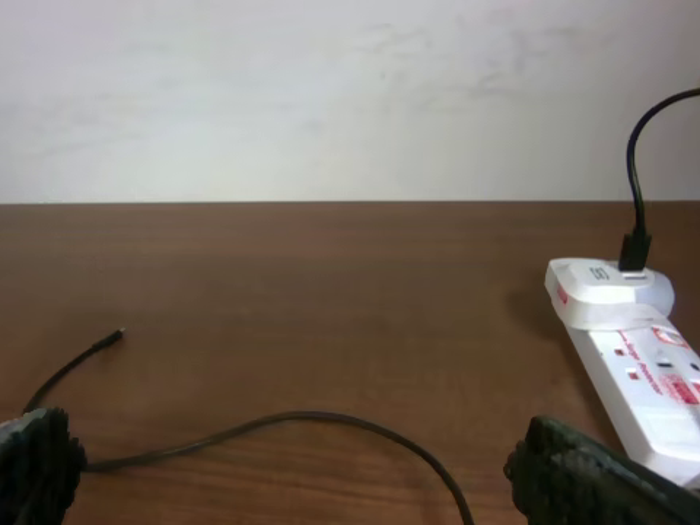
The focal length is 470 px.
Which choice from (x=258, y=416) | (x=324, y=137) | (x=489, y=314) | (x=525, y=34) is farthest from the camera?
(x=324, y=137)

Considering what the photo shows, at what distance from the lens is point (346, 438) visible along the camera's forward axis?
0.302 metres

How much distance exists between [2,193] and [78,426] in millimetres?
524

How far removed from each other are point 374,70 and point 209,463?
456 millimetres

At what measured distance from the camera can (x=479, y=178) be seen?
2.030ft

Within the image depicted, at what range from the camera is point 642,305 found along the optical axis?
1.143 feet

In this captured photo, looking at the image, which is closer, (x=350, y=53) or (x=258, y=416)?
(x=258, y=416)

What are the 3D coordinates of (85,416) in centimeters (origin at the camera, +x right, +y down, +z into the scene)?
(-18.5, 10.8, 31.2)

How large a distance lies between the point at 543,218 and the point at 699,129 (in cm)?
19.6

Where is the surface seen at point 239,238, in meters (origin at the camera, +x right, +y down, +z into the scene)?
(-0.131, -0.028, 0.549)

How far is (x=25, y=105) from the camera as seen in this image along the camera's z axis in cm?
58.3

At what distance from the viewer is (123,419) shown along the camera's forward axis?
0.312 m

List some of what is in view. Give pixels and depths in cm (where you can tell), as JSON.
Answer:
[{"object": "cable", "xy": [304, 416]}, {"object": "socket", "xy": [654, 358], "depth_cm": 33.1}]

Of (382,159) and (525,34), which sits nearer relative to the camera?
(525,34)

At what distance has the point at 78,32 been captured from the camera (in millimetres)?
538

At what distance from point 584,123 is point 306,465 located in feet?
1.661

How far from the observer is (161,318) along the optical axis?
1.348ft

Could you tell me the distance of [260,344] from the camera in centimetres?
38.1
